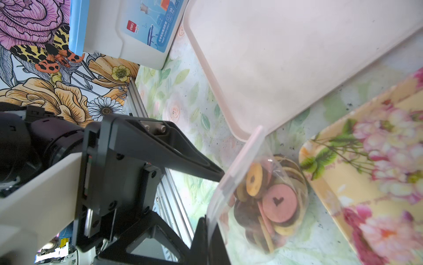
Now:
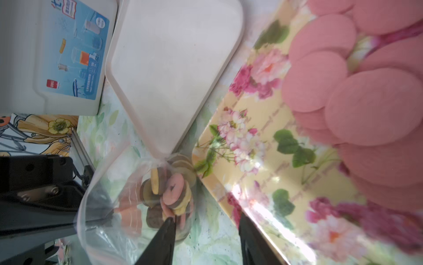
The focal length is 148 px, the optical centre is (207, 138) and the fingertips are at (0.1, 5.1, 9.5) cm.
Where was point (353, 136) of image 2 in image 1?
out of view
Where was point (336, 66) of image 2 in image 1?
out of view
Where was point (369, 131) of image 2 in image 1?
out of view
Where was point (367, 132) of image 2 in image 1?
out of view
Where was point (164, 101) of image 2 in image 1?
[262, 71]
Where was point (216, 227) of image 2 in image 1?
[306, 236]
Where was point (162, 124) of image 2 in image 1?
[254, 98]
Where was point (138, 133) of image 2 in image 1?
[217, 101]
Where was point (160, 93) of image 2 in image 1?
[258, 60]
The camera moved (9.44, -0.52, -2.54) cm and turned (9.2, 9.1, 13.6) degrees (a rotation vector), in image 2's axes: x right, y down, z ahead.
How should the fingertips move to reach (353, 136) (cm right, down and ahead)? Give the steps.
Match in image 1: out of view, so can't triangulate
Depth ~ 10.4 cm
Right of the camera = (x - centre x) * depth / focal length = (353 - 207) * 10.4 / 148 = 10.3 cm
Down from the camera = (y - centre y) * depth / focal length = (136 - 138) * 10.4 / 148 = -0.1 cm
From the fingertips = (right, down, depth) - fingertips = (10.3, -0.1, 10.4) - (0.1, 5.1, 9.5) = (10.2, -5.2, 0.9) cm
Is that point where the fingertips would close? no
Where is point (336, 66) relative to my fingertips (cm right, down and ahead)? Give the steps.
Match in image 1: out of view, so can't triangulate
Depth ~ 10.8 cm
Right of the camera ~ 9.4 cm
Down from the camera ~ -4.9 cm
From the fingertips = (right, down, depth) - fingertips = (9.4, -4.9, 10.8) - (0.1, 5.1, 9.5) = (9.3, -10.0, 1.3) cm
Is that point where the fingertips would close? no
